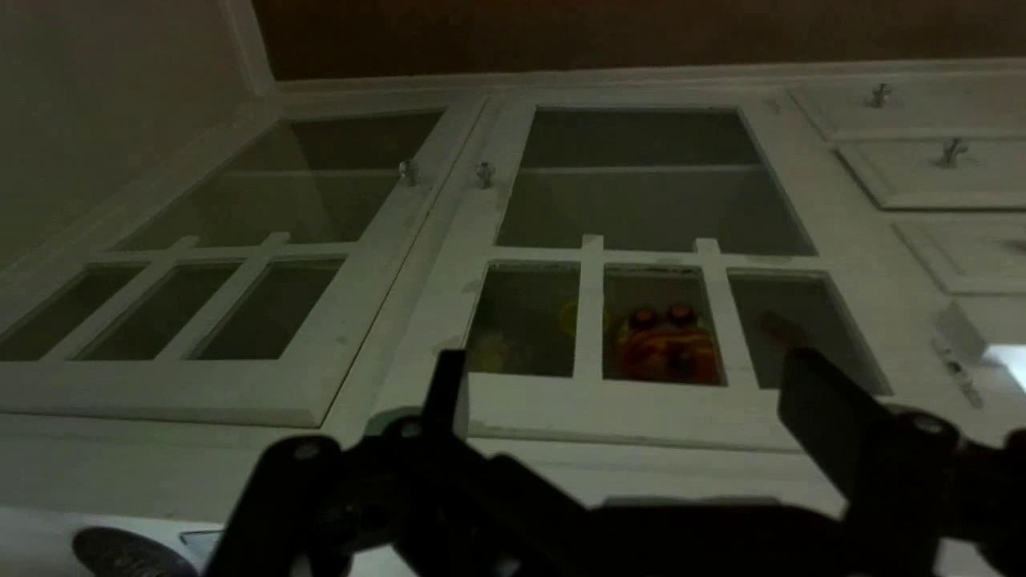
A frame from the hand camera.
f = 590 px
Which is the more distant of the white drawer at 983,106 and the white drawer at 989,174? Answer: The white drawer at 983,106.
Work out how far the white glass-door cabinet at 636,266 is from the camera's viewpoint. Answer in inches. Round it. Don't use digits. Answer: Twenty-six inches.
